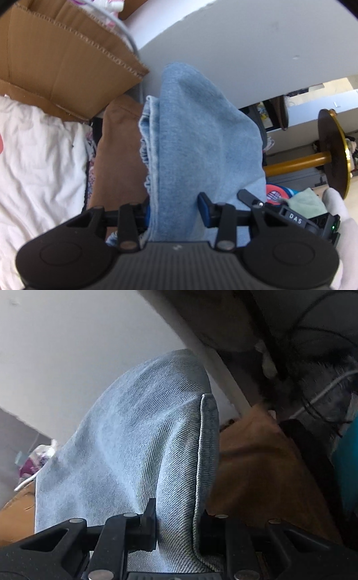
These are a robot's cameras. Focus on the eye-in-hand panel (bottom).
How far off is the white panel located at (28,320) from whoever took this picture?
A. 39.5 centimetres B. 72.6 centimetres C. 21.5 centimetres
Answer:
C.
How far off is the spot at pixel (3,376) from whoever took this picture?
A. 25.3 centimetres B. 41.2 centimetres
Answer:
A.
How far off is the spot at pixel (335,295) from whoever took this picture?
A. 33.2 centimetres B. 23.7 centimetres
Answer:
A.
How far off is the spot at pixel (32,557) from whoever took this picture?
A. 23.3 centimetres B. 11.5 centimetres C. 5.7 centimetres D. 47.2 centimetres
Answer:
C.
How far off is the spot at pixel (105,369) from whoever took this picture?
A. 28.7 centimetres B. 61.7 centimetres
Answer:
A.
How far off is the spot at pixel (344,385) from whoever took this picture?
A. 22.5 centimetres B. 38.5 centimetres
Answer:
B.
